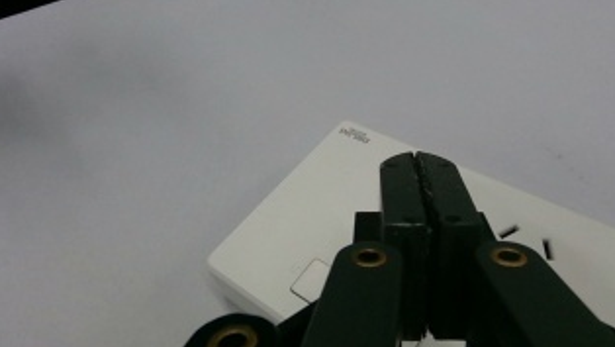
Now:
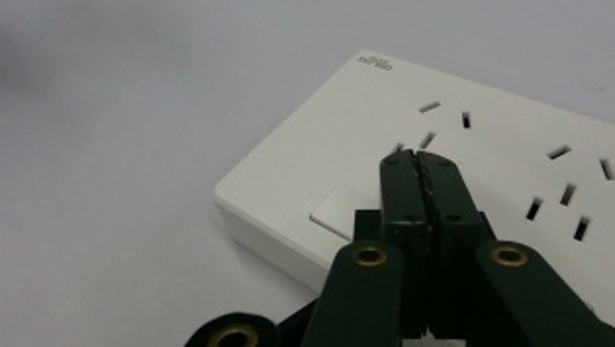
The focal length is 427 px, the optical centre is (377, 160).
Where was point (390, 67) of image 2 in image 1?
[368, 140]
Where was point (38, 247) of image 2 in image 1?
[49, 301]
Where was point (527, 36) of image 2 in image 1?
[498, 99]
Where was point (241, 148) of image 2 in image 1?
[234, 206]
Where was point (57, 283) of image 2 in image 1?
[67, 336]
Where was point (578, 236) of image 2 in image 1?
hidden
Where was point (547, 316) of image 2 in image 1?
on the gripper
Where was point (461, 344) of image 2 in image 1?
on the gripper
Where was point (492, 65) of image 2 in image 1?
[464, 128]
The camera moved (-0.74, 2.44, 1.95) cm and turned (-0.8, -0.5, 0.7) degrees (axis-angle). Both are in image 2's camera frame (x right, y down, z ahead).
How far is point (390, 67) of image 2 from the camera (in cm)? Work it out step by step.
Match in image 1: (368, 140)
Lens distortion: small
Corrected for the turn = (368, 140) rotated by (0.8, 0.5, -0.7) degrees = (371, 134)
Disparity in y = 134 - 67 = 67 px
Pixels from centre = 134 - 160 = -26 px
Depth = (focal length × move down - pixels from centre × move ahead) / disparity = (427 × 2.44 - (-26) × 1.95) / 67 = (1041.88 - (-50.7)) / 67 = 1092.58 / 67 = 16.3 cm
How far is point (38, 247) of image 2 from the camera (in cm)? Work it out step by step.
Match in image 1: (49, 301)
Lens distortion: small
Corrected for the turn = (49, 301) rotated by (0.8, 0.5, -0.7) degrees = (58, 297)
Disparity in y = 297 - 247 = 50 px
Pixels from centre = 297 - 160 = 137 px
Depth = (focal length × move down - pixels from centre × move ahead) / disparity = (427 × 2.44 - 137 × 1.95) / 50 = (1041.88 - 267.15) / 50 = 774.73 / 50 = 15.5 cm
